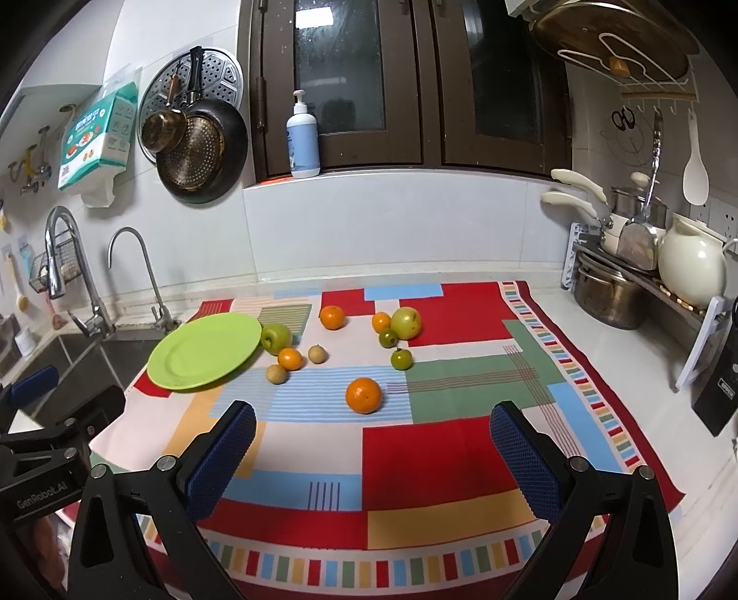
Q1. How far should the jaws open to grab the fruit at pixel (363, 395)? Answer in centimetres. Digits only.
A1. 4.2

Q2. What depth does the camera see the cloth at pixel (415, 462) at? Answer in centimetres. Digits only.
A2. 25.3

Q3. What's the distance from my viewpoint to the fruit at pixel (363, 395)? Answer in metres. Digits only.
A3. 0.300

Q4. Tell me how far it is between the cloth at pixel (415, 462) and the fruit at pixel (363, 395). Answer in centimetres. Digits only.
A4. 9.1

